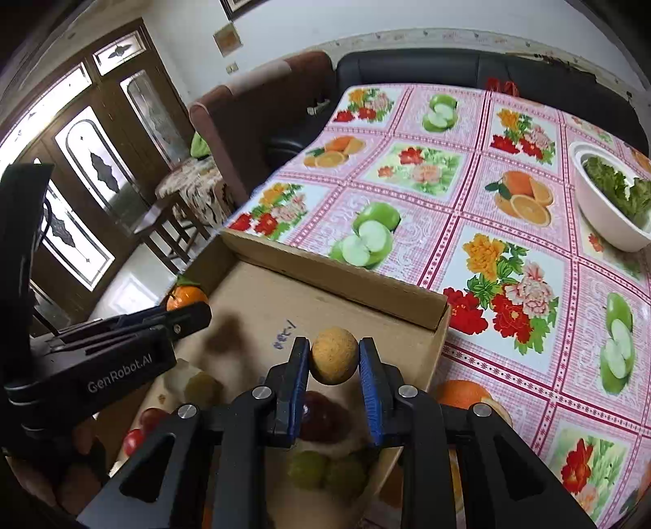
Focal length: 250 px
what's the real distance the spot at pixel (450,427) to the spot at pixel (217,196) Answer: About 158.0 cm.
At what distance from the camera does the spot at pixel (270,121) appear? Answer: About 109.6 cm.
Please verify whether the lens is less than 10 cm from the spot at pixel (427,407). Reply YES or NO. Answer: YES.
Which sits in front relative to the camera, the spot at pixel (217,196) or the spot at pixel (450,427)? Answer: The spot at pixel (450,427).
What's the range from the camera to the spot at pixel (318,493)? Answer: About 10.4 cm.
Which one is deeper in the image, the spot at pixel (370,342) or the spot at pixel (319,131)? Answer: The spot at pixel (319,131).
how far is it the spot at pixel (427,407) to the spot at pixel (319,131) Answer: About 127.3 cm.
